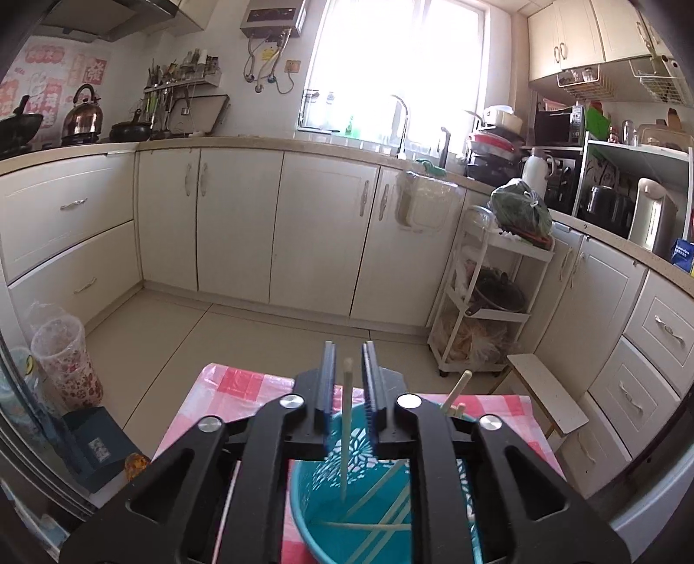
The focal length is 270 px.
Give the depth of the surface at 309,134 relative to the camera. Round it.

137 cm

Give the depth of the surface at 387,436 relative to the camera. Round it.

7 cm

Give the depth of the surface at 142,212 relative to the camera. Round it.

98 cm

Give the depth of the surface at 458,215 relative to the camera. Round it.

102 cm

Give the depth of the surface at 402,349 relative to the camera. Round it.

118 cm

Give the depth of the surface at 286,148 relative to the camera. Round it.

91 cm

